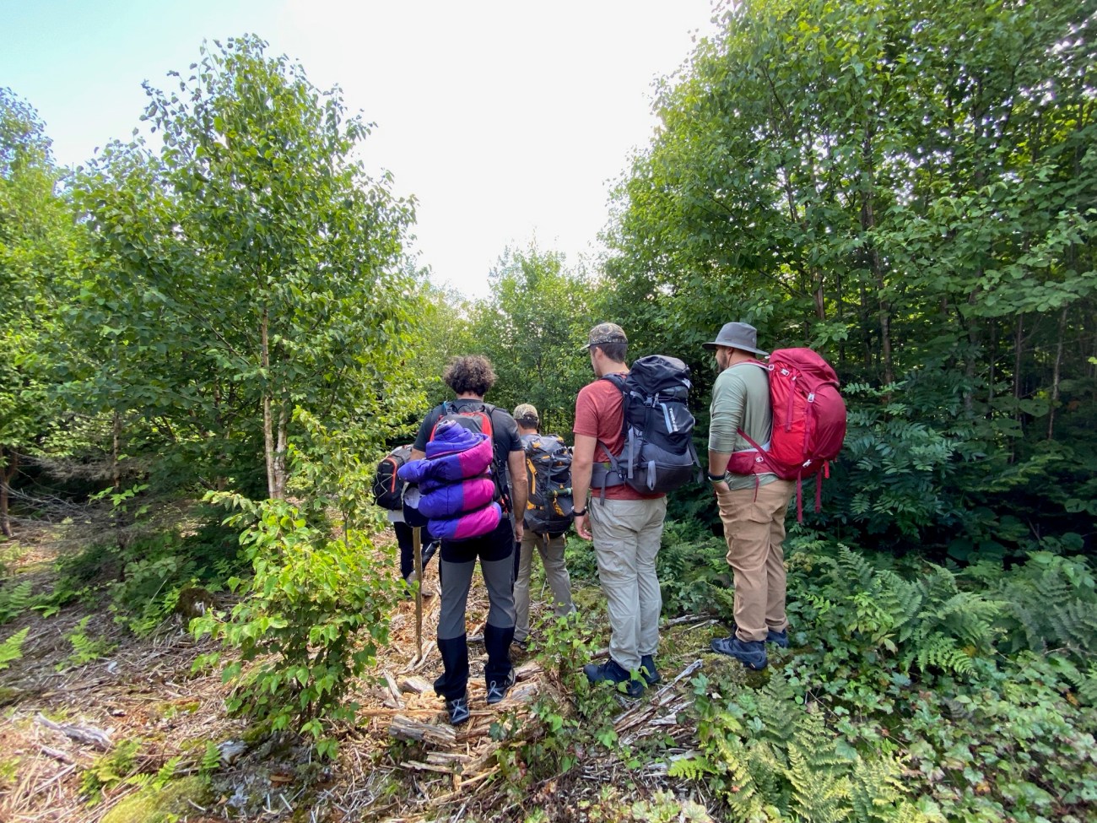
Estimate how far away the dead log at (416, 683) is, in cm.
327.5
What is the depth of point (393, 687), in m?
3.152
